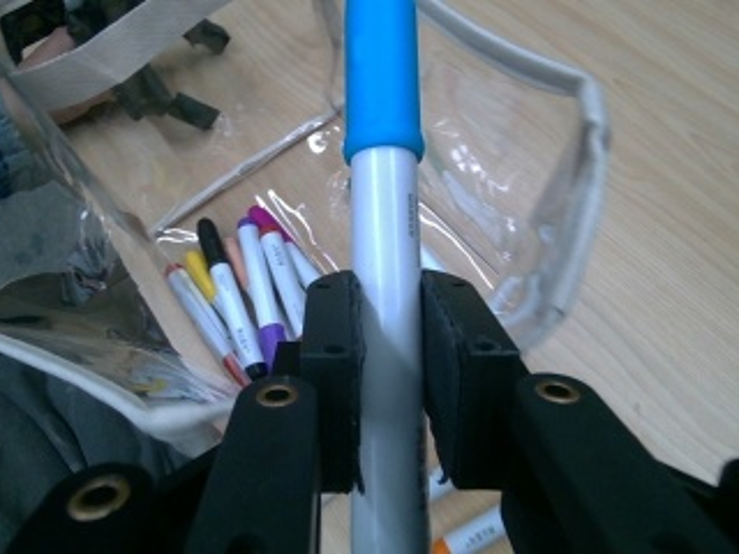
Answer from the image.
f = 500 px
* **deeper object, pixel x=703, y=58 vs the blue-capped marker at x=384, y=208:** pixel x=703, y=58
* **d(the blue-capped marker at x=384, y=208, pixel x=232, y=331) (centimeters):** 25.0
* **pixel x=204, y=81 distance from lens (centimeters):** 46.5
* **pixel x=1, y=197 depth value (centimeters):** 20.4
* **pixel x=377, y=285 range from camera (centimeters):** 10.1
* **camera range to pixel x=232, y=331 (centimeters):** 33.4
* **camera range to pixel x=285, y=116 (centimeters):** 43.8
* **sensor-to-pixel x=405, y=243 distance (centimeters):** 10.6
